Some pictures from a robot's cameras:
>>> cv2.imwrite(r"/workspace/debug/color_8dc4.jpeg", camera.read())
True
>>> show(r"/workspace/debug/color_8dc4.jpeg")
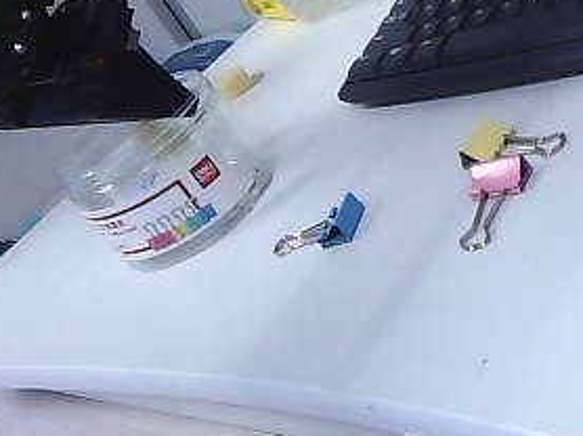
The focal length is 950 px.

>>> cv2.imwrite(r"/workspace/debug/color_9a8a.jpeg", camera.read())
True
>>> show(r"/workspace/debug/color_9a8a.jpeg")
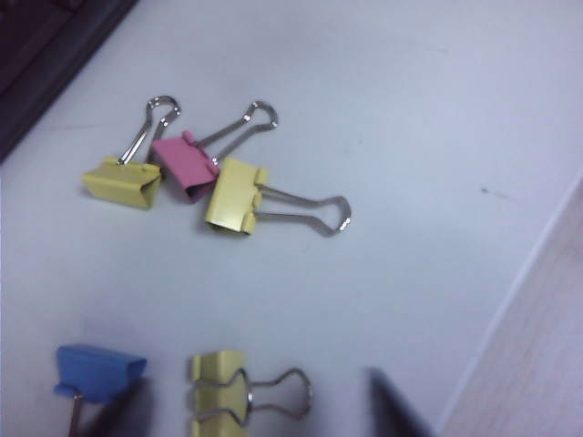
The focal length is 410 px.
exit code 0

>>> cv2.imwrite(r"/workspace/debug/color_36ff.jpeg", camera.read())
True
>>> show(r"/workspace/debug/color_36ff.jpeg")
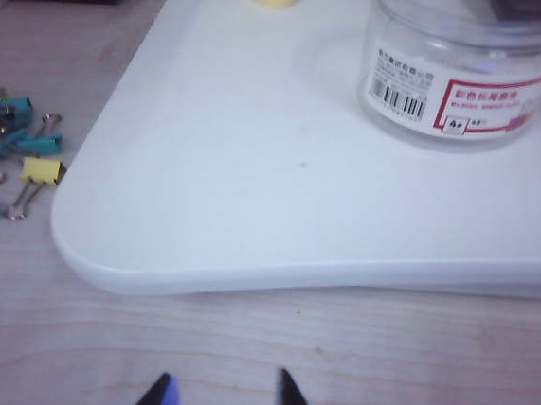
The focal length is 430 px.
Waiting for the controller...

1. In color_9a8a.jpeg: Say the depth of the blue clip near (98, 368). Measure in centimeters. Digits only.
13.0
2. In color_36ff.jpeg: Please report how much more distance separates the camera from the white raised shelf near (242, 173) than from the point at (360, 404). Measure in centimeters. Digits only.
4.0
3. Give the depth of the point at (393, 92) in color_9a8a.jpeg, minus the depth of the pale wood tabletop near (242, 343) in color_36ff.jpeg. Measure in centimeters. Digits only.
-3.9
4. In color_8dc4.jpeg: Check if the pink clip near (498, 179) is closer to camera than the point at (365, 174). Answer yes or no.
Yes
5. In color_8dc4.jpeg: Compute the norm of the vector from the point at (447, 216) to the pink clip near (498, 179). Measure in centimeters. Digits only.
2.9
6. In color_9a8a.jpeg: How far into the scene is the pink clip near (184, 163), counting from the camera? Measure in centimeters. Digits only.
14.9
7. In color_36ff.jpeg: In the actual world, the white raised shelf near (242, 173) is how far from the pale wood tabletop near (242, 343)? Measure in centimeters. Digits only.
8.3
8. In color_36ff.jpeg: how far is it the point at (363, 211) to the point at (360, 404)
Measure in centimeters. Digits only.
8.3
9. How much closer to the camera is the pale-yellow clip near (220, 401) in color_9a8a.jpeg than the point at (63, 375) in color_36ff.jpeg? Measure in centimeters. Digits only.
6.2
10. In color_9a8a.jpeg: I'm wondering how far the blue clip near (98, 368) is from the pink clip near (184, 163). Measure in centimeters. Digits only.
7.3
